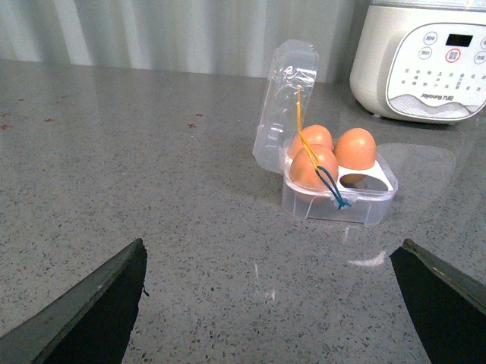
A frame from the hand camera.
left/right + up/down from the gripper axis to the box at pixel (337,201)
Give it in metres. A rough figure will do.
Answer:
Move the gripper 0.07 m right and 0.06 m down.
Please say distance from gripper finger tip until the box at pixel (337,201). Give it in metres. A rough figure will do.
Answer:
0.15 m away.
